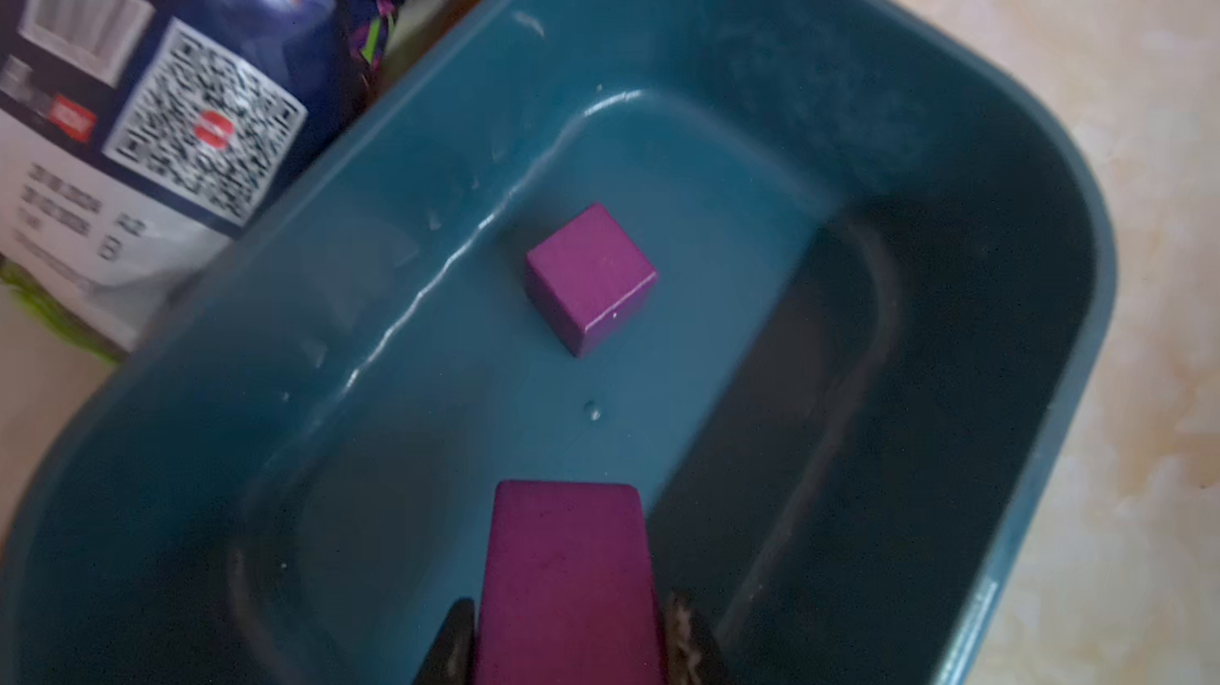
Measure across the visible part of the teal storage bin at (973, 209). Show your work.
Real span: about 20.7 cm
Edge pixels: (131, 358), (1096, 358)
Apparent span = 1096 - 131 = 965 px
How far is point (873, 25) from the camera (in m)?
0.148
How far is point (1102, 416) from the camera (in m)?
0.187
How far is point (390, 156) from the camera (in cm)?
14.2
